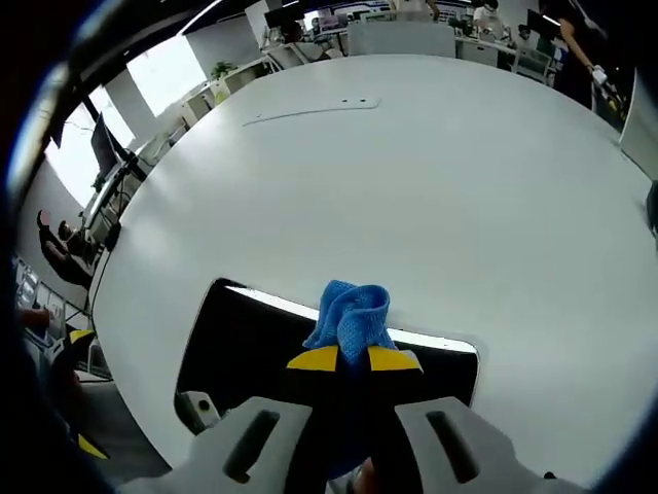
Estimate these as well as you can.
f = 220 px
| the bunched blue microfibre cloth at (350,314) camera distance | 0.107 m |
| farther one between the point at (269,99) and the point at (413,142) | the point at (269,99) |
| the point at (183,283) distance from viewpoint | 0.199 m |
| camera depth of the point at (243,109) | 0.491 m |
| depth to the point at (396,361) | 0.087 m |
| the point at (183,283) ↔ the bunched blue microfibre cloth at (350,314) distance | 0.206 m |
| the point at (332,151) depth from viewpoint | 0.251 m |
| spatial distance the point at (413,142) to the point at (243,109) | 0.536 m |
